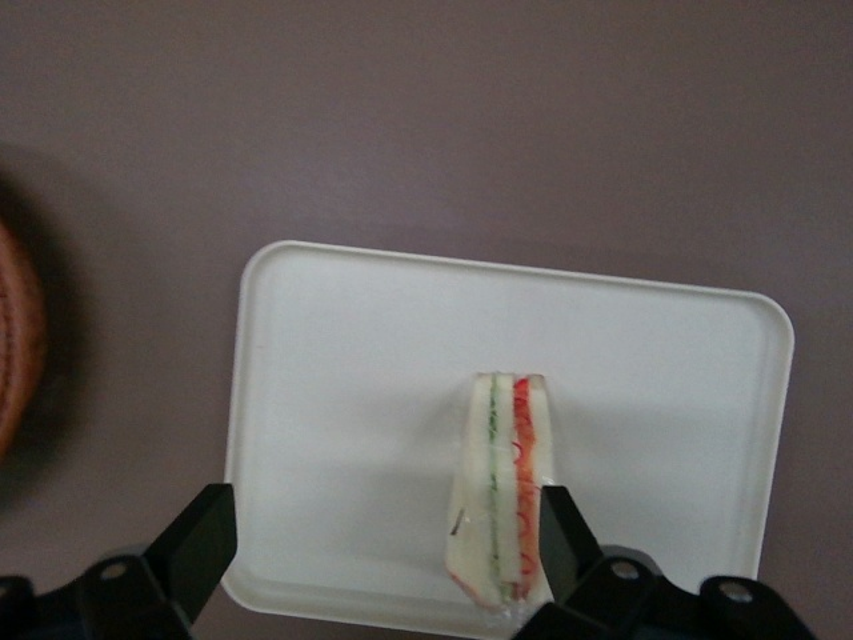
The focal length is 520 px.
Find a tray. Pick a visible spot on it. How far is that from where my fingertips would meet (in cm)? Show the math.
Where the fingertips would meet: at (391, 492), depth ≈ 16.3 cm
Tray: at (363, 346), depth ≈ 36.7 cm
Forward = object depth - fingertip depth = 36.7 - 16.3 = 20.4 cm
Right of the fingertips ≈ -3.5 cm
Down from the fingertips ≈ -3.9 cm
Total distance = √(forward² + right² + down²) = √(20.4² + (-3.5)² + (-3.9)²) = 21.1 cm
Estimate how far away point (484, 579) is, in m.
0.282
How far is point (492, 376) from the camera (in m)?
0.363
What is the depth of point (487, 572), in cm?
28.3
